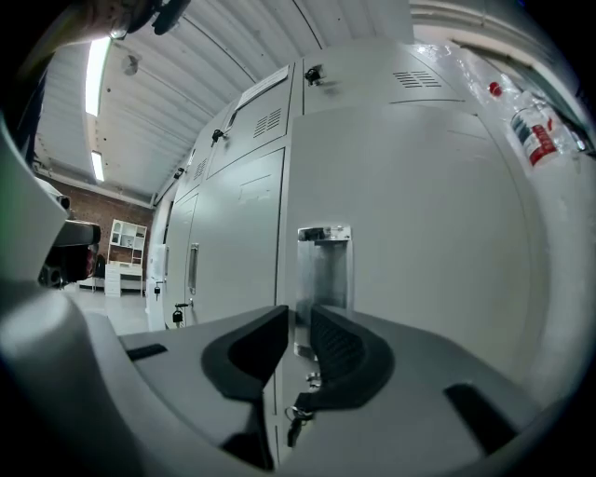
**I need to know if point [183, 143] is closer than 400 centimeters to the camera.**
yes

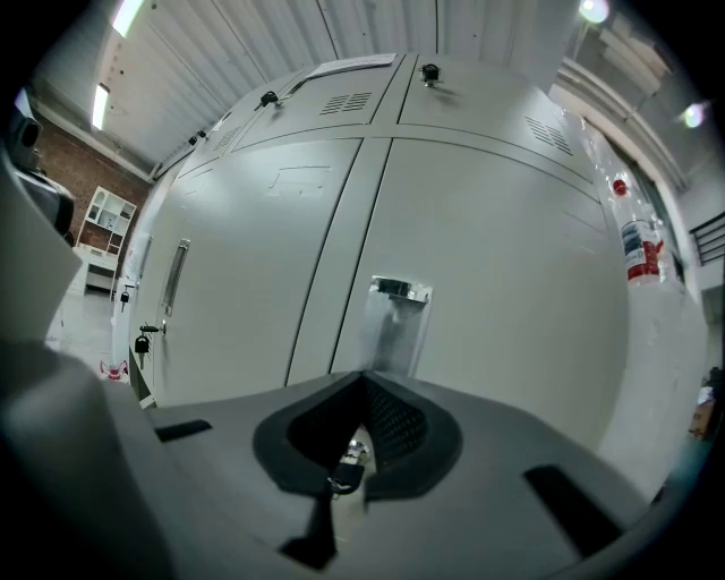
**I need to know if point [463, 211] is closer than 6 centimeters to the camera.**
no

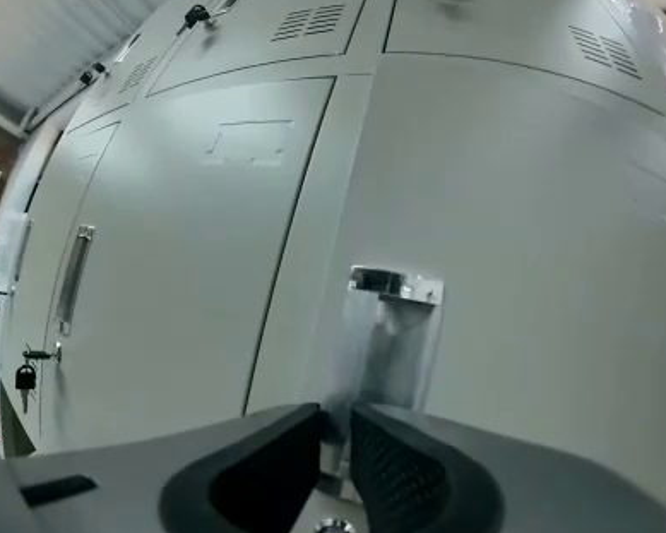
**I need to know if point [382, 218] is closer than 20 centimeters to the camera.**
yes

